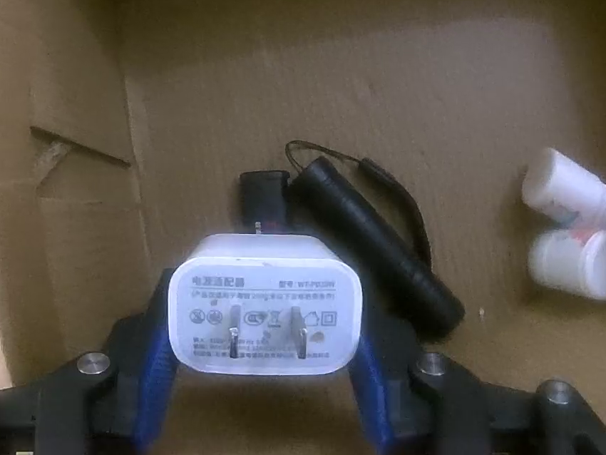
Question: Would you say the flashlight is narrower than 4 cm?
Answer: yes

Question: From where the camera sits, is the power adapter farther or closer than the flashlight?
Answer: closer

Question: Relative position in the image: is the power adapter right or left of the flashlight?
Answer: left

